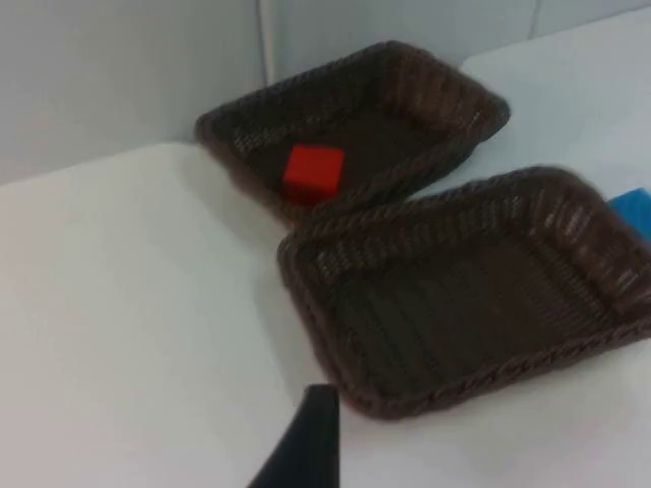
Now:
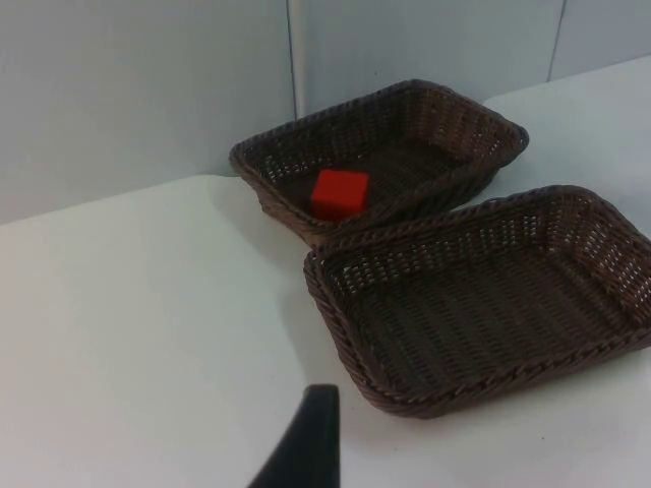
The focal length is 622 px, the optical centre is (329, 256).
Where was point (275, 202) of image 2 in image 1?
[246, 180]
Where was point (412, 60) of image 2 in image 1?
[390, 19]
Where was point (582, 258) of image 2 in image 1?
[563, 241]
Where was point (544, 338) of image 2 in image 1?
[524, 328]
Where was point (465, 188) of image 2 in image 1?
[445, 164]
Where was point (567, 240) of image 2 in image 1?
[547, 222]
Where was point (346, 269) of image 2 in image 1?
[321, 255]
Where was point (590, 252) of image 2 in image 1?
[571, 235]
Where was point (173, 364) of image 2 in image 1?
[140, 358]
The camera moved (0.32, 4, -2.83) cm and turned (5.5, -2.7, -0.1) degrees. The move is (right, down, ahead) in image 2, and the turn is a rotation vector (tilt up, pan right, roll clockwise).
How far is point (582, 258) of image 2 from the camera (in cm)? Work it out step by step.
In image 1: (563, 241)
Lens distortion: small
With the camera's turn undone = (563, 241) rotated by (-5.5, 2.7, 0.1) degrees = (598, 302)
Parallax in y = 302 - 258 = 44 px
Pixels from centre = 302 - 256 = 46 px
Depth = (focal length * move down - pixels from centre * move ahead) / parallax = (622 * 4 - 46 * (-2.83)) / 44 = (2488 - (-130.18)) / 44 = 2618.18 / 44 = 59.5 cm
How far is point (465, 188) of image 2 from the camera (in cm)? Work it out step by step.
In image 1: (445, 164)
Lens distortion: small
With the camera's turn undone = (445, 164) rotated by (-5.5, 2.7, 0.1) degrees = (474, 224)
Parallax in y = 224 - 188 = 36 px
Pixels from centre = 224 - 256 = -32 px
Depth = (focal length * move down - pixels from centre * move ahead) / parallax = (622 * 4 - (-32) * (-2.83)) / 36 = (2488 - 90.56) / 36 = 2397.44 / 36 = 66.6 cm
